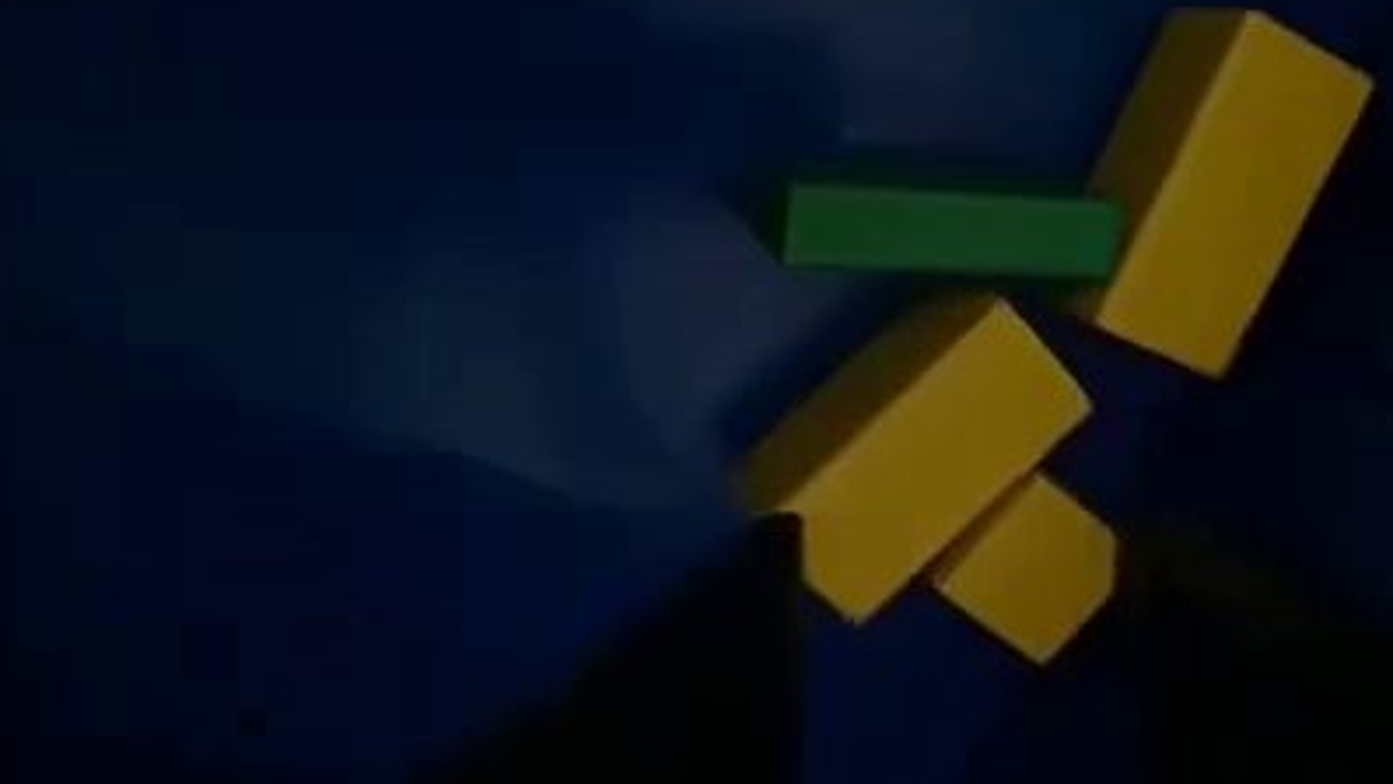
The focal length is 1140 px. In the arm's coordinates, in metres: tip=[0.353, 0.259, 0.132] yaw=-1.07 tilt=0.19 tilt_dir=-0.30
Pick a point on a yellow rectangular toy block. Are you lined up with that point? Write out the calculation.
Yellow rectangular toy block: pixel (1030, 568)
Going straight down, the gripper lands at: (842, 351)
Gap right in the picture ≈ 0.033 m
Gap up in the picture ≈ -0.040 m
Picture right, in the arm's axes = (cos(yaw), sin(yaw)) = (cos(-1.07), sin(-1.07)) = (0.480, -0.877)
Picture up, in the arm's axes = (-sin(yaw), cos(yaw)) = (0.877, 0.480)
Move = gap right × picture right + gap up × picture up = 0.033 × (0.480, -0.877) + (-0.040) × (0.877, 0.480) = (-0.019, -0.048) m
Target = tip + move = (0.353, 0.259) + (-0.019, -0.048) = (0.334, 0.211) m
Distance to move = √((-0.019)² + (-0.048)²) = 0.052 m
Lined up (within 0.02 m)? 0.052 ≥ 0.02, so no
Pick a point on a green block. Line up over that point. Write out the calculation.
Green block: pixel (859, 229)
Going straight down, the gripper lands at: (842, 351)
Gap right in the picture ≈ 0.001 m
Gap up in the picture ≈ 0.025 m
Picture right, in the arm's axes = (cos(yaw), sin(yaw)) = (cos(-1.07), sin(-1.07)) = (0.480, -0.877)
Picture up, in the arm's axes = (-sin(yaw), cos(yaw)) = (0.877, 0.480)
Move = gap right × picture right + gap up × picture up = 0.001 × (0.480, -0.877) + 0.025 × (0.877, 0.480) = (0.022, 0.011) m
Target = tip + move = (0.353, 0.259) + (0.022, 0.011) = (0.375, 0.270) m
Distance to move = √(0.022² + 0.011²) = 0.025 m
Lined up before the move (within 0.02 m)? 0.025 ≥ 0.02, so no
